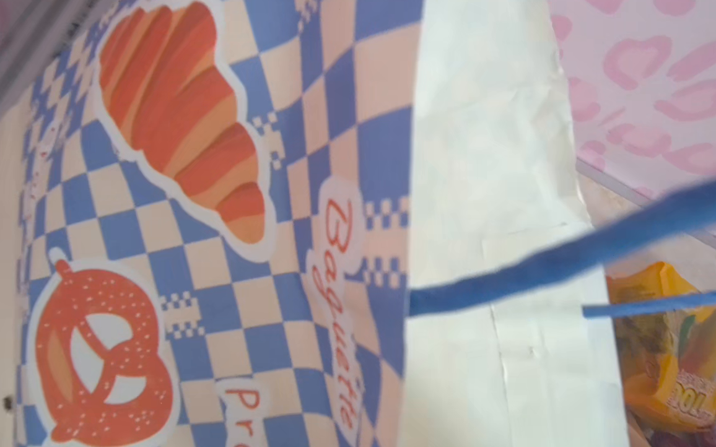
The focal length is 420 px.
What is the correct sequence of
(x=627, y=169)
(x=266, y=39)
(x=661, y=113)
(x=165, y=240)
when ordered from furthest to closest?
(x=627, y=169) > (x=661, y=113) > (x=165, y=240) > (x=266, y=39)

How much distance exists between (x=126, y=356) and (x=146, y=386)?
0.011 metres

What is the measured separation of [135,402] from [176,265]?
0.045 metres

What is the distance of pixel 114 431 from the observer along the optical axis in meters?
0.130

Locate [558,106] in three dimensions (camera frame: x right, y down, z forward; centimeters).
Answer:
(7.4, -4.0, 15.8)

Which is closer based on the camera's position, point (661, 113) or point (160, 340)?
point (160, 340)

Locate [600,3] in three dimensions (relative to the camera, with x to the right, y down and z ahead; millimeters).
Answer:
(233, -196, 416)

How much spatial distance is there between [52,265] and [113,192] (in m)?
0.039

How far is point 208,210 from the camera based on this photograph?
120 millimetres

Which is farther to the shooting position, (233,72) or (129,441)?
(129,441)

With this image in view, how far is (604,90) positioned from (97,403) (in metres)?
0.552

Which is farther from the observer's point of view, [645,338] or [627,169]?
[627,169]

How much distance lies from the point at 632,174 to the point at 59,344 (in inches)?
26.35

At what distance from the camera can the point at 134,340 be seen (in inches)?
5.16

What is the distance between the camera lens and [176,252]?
12.5cm

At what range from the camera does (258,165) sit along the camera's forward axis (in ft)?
0.359

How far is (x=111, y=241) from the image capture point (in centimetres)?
13.3

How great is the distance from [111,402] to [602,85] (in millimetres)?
546

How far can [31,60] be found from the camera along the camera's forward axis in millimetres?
397

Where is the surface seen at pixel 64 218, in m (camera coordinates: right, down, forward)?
(-0.100, -0.001, 0.141)

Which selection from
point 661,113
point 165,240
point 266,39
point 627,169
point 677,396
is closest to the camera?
point 266,39

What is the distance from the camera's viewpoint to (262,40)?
0.332 feet

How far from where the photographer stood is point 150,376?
0.424 ft
